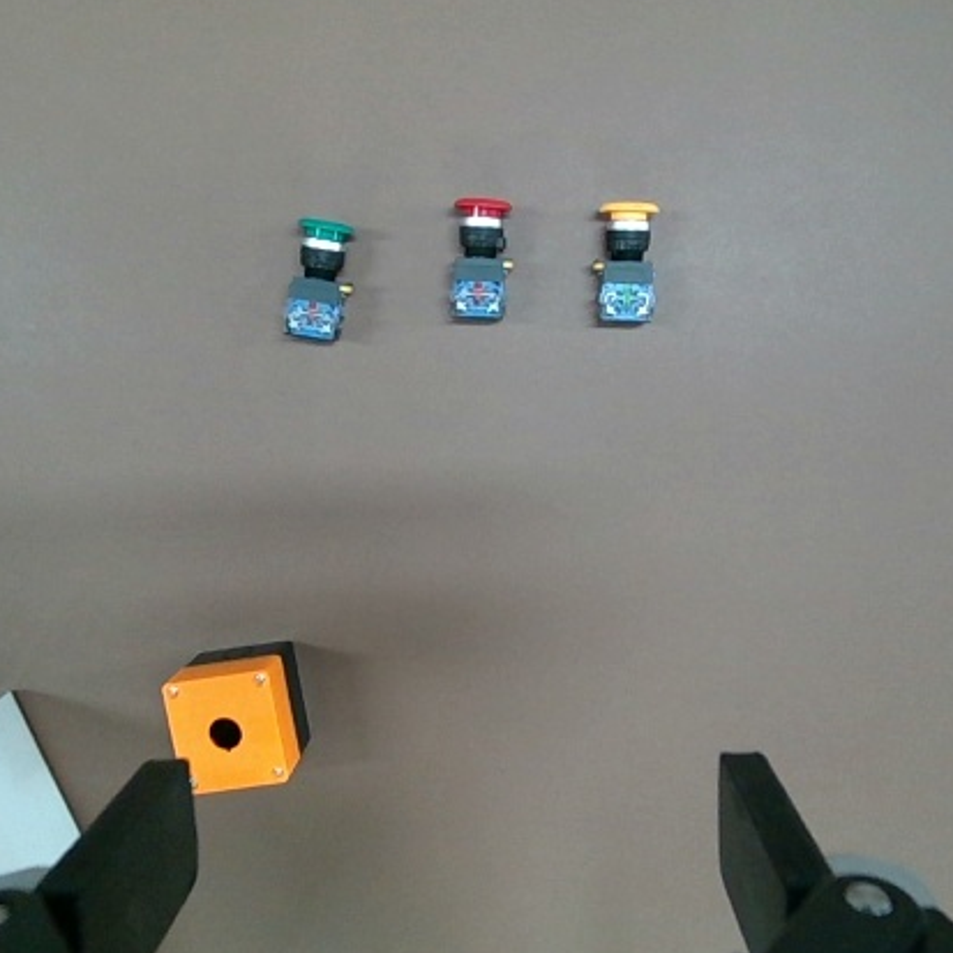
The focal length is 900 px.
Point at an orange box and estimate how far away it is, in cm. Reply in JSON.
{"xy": [238, 716], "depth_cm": 58.1}
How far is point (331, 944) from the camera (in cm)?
66.8
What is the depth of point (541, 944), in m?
0.67
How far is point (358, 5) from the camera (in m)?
0.59
